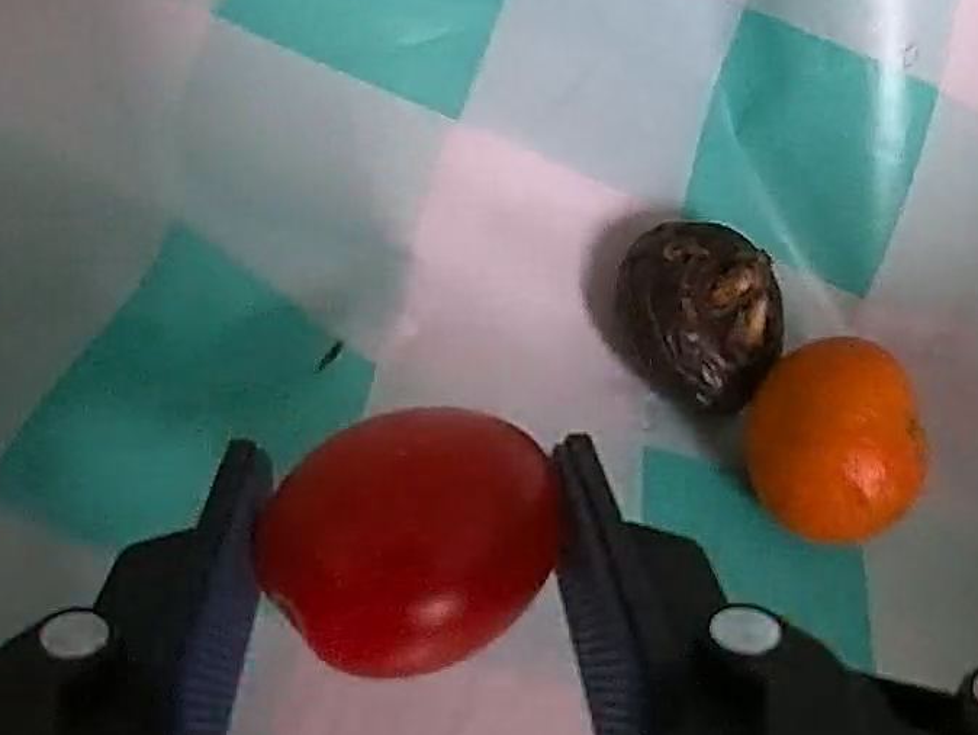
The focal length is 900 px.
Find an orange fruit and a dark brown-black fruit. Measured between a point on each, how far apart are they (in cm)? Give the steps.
Orange fruit: at (833, 420), depth ≈ 15.6 cm
Dark brown-black fruit: at (695, 302), depth ≈ 17.5 cm
Gap in the image plane ≈ 3.2 cm
Depth gap = 17.5 − 15.6 = 1.9 cm
Total distance = √(gap in the image plane² + depth gap²) = √(3.2² + 1.9²) = 3.7 cm
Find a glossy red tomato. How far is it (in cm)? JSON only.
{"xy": [405, 545], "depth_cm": 9.4}
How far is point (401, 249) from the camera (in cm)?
18.3
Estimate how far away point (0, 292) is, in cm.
11.7
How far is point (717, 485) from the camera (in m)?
0.174
